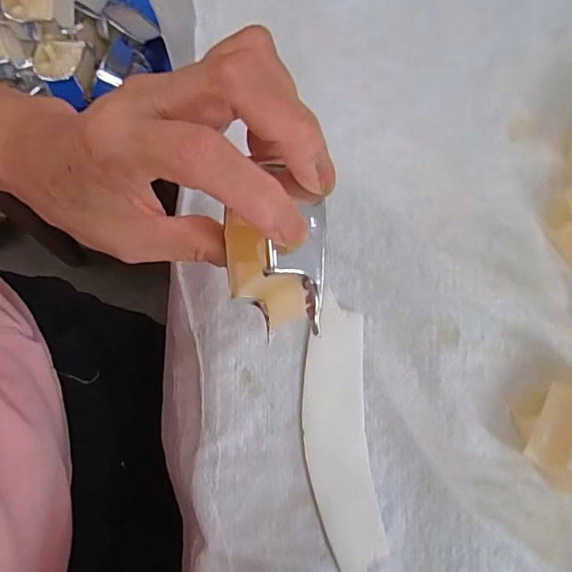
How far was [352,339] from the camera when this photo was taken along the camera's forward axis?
0.287 meters

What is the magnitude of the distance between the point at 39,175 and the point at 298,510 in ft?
0.667

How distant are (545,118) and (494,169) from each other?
0.176ft

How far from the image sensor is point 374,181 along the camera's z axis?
0.305 metres

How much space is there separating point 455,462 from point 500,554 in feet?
0.166

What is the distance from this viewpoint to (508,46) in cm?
36.0

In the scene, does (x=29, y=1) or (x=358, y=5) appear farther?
(x=29, y=1)

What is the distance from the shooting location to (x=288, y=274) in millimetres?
171

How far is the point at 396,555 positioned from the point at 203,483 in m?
0.110

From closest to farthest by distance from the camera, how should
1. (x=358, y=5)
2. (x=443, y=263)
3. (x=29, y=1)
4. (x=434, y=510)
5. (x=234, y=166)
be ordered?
(x=234, y=166)
(x=434, y=510)
(x=443, y=263)
(x=358, y=5)
(x=29, y=1)

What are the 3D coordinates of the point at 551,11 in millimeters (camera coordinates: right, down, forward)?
(178, -182, 372)

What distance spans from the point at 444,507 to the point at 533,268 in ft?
0.490

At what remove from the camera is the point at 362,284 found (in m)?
0.301

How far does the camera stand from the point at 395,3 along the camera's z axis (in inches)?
13.90

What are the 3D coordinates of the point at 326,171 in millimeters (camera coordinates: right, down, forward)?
(13, -36, 171)

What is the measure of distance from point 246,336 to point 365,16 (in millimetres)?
222

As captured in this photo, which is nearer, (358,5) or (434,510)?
(434,510)

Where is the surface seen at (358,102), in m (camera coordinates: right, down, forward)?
(0.043, -0.109, 0.321)

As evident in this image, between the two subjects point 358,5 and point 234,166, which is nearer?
point 234,166

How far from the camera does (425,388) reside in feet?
0.939

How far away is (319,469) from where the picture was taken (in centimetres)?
26.6

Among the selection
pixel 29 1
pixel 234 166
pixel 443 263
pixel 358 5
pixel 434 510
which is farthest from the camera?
pixel 29 1

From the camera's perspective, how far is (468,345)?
0.291 m
